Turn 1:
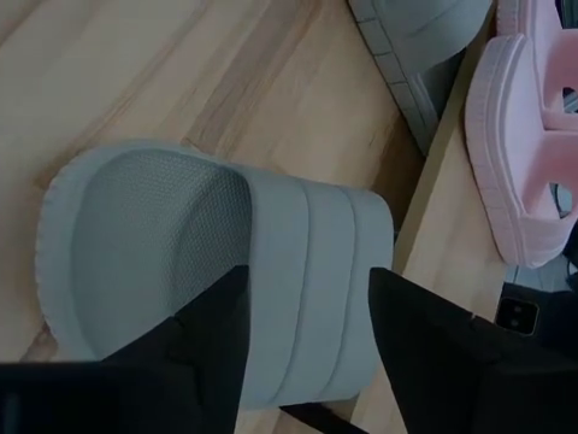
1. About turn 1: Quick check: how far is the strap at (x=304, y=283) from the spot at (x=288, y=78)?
12.1 cm
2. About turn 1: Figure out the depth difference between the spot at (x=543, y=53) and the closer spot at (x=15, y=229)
20.6 cm
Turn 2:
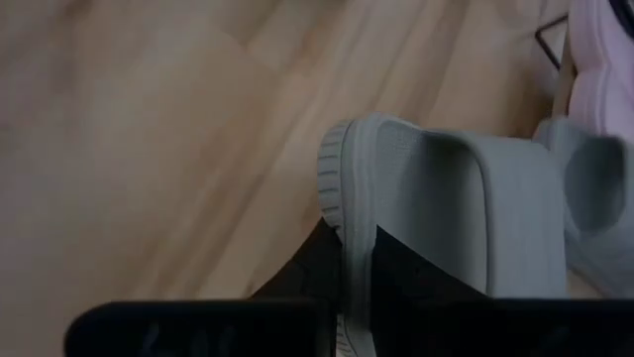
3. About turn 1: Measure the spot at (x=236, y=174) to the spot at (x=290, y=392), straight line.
8.8 cm
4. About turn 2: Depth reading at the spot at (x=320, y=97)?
20.5 cm
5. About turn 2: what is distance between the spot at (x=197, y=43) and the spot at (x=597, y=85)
31.8 cm
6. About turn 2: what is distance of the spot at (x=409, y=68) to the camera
25.7 cm
